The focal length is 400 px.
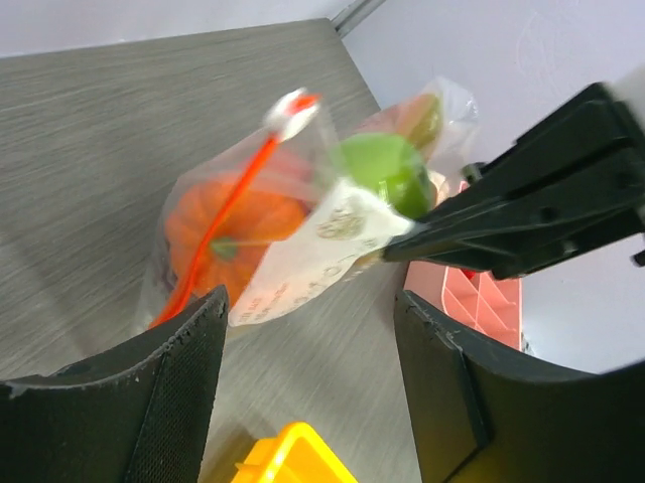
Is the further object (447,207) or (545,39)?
(545,39)

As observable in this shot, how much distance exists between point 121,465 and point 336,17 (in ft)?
2.656

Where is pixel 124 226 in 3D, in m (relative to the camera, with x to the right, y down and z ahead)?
(-0.176, -0.015, 0.348)

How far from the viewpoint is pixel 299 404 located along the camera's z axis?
42.1 centimetres

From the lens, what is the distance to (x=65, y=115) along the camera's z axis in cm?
34.0

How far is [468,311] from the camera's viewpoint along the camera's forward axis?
2.073 ft

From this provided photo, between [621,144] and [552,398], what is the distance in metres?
0.173

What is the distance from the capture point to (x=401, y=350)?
133 mm

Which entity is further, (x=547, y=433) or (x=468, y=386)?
(x=468, y=386)

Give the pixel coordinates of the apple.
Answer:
[385,171]

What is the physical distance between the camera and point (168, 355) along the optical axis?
0.088 metres

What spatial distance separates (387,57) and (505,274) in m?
0.622

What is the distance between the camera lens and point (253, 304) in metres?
0.192

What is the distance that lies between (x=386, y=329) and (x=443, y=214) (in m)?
0.384

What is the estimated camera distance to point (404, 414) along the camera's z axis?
1.752 feet

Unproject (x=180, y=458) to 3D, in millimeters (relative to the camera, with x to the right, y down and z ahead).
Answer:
(-35, 52, 95)

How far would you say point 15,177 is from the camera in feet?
0.989

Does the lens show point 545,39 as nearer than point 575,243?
No

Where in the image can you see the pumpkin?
[237, 226]
